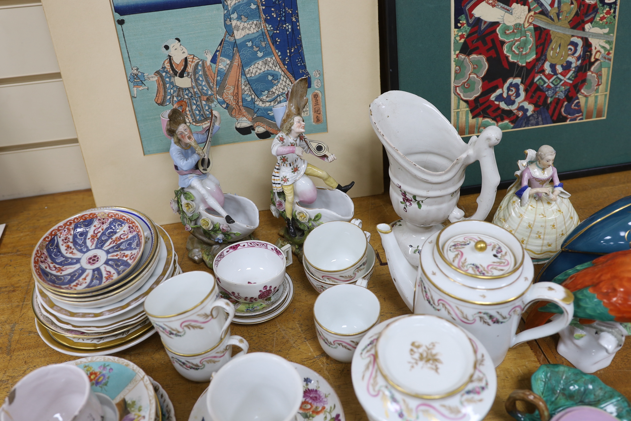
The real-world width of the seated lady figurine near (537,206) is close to 80 mm.
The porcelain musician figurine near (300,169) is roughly 94 mm across.
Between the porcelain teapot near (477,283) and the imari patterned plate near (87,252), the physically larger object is the porcelain teapot.
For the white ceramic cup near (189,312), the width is 77 mm.
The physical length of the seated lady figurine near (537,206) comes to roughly 123 mm.
